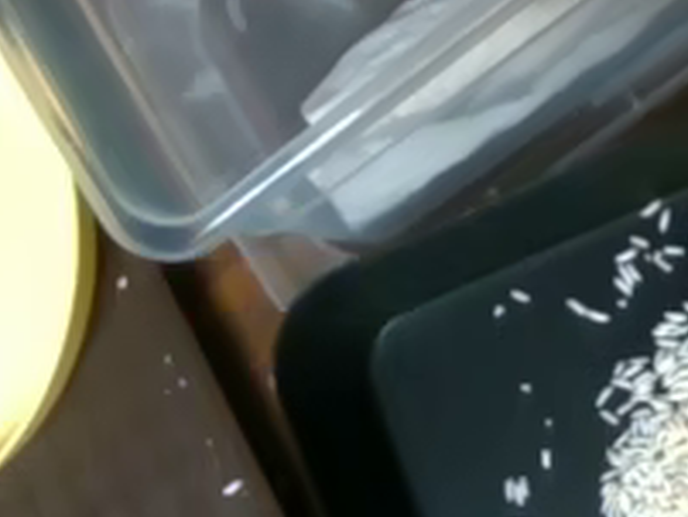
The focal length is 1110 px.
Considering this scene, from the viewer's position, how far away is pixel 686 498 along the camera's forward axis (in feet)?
0.941

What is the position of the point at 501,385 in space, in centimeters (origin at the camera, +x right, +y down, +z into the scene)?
(4.5, 3.6, 31.5)

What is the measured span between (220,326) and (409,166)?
92mm

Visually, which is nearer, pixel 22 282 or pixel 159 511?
pixel 159 511

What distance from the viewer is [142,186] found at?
26.0cm

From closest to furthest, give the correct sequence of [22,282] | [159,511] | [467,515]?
[467,515]
[159,511]
[22,282]

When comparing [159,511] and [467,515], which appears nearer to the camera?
[467,515]

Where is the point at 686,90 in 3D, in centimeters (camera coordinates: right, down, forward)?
(9.4, -4.7, 30.0)

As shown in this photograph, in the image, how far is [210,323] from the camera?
1.190ft

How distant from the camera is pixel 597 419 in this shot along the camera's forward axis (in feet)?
0.988

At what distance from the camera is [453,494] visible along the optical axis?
319mm

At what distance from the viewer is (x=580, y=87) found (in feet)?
0.986

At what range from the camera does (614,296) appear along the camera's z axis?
303mm

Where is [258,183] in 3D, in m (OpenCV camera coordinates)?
(-0.017, -0.015, 0.246)

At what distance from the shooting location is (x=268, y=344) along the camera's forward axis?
0.353m

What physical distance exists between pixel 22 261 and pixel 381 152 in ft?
0.508

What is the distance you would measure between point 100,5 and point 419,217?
0.099 meters

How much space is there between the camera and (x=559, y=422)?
306mm

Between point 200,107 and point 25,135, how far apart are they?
0.259 ft

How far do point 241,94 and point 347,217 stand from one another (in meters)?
0.061

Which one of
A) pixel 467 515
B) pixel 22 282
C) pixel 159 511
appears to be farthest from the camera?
pixel 22 282

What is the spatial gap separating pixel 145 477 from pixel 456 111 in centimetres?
15.8
